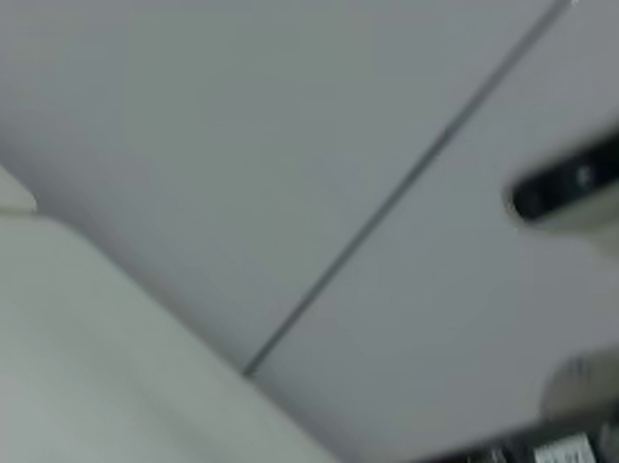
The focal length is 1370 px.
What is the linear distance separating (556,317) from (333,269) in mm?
134

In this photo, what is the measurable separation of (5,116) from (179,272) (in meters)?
0.159

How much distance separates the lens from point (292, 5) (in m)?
0.859

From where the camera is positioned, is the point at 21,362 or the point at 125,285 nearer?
the point at 21,362

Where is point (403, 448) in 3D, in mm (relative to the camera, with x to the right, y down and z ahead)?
(57, 133, 855)

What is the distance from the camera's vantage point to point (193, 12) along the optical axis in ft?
2.862

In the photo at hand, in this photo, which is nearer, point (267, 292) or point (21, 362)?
point (21, 362)

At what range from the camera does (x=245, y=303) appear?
873 mm

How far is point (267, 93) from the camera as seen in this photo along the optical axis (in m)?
0.865

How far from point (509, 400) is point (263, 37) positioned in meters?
0.268

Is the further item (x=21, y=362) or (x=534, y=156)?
(x=534, y=156)

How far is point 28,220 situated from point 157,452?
8.88 inches

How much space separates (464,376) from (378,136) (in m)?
0.154

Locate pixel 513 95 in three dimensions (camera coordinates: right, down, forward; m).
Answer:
(0.118, -0.079, 0.833)

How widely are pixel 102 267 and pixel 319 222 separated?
0.138 meters

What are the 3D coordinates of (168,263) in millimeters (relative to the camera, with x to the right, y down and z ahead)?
(-90, 20, 883)

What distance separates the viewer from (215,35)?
870mm

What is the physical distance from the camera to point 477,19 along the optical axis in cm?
83.6

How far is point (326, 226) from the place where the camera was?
860 millimetres

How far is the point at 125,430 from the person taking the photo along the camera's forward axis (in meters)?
0.638

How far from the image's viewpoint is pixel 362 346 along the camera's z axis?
85.8 cm
